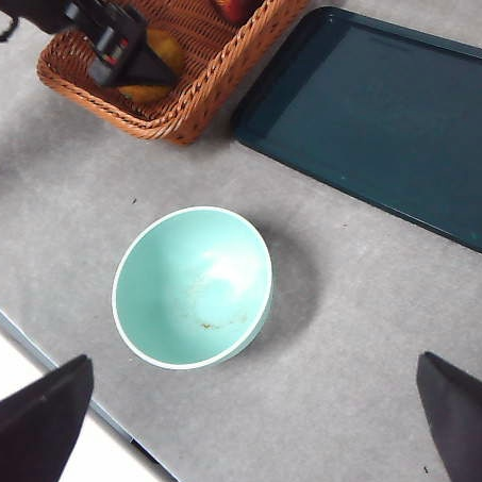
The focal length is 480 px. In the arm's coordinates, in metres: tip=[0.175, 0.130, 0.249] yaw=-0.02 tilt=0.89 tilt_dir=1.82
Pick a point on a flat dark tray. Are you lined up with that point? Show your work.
Flat dark tray: at (417, 121)
Spot straight below the gripper: (360, 449)
Gap right in the picture ≈ 0.071 m
Gap up in the picture ≈ 0.247 m
Picture right, in the arm's axes = (cos(yaw), sin(yaw)) = (cos(-0.02), sin(-0.02)) = (1.000, -0.020)
Picture up, in the arm's axes = (-sin(yaw), cos(yaw)) = (0.020, 1.000)
Move = gap right * picture right + gap up * picture up = 0.071 * (1.000, -0.020) + 0.247 * (0.020, 1.000) = (0.076, 0.246) m
New position = tip + move = (0.175, 0.130) + (0.076, 0.246) = (0.251, 0.376) m
Length of the move = sqrt(0.076^2 + 0.246^2) = 0.257 m
Lined up (within 0.02 m)? 0.257 >= 0.02, so no
